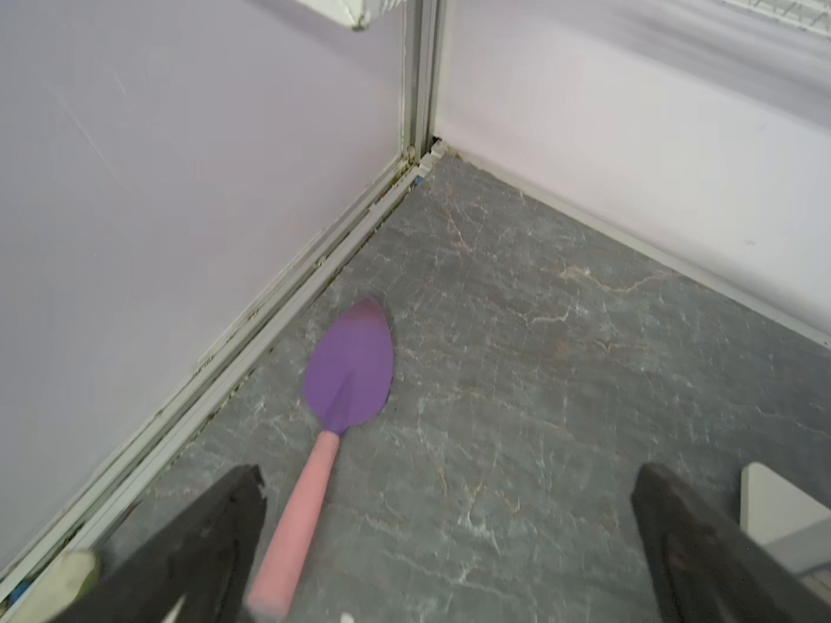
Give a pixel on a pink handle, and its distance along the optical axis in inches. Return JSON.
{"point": [301, 517], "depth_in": 10.4}

